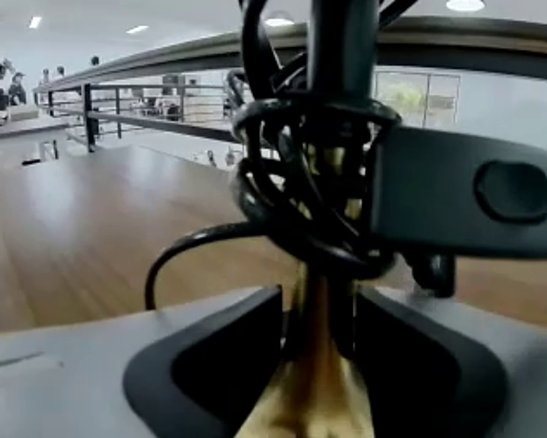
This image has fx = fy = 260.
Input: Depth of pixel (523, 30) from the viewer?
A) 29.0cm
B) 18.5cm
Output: B
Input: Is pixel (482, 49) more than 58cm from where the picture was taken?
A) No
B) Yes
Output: A
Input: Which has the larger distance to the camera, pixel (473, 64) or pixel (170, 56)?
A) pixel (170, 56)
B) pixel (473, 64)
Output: A
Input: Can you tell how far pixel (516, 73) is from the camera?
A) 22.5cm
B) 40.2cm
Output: A
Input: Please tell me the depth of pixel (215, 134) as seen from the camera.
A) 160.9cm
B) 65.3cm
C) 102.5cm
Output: B
